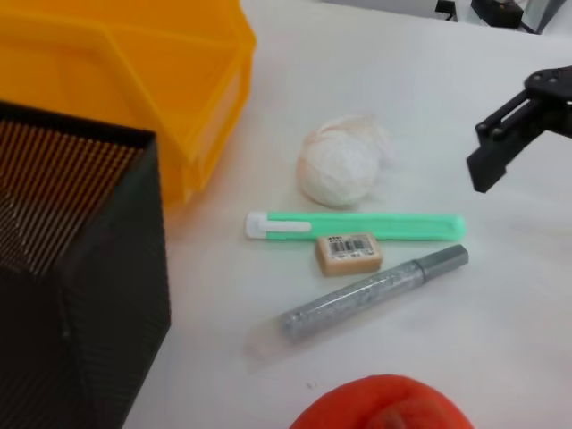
<question>Please compare point (525, 172) and the paper ball at pixel (341, 164) and say which is nearer to the camera. Reply in plain English.</question>
<answer>The paper ball at pixel (341, 164) is in front.</answer>
<question>Please compare the art knife at pixel (356, 224) and point (362, 78) and say which is nearer to the camera. Reply in plain English.</question>
<answer>The art knife at pixel (356, 224) is in front.</answer>
<question>Please compare point (569, 237) and point (51, 94) and say which is nearer to the camera. Reply in plain English.</question>
<answer>Point (51, 94) is in front.</answer>
<question>Please compare point (453, 140) and the glue at pixel (365, 294) and say which is nearer to the camera. Reply in plain English.</question>
<answer>The glue at pixel (365, 294) is in front.</answer>
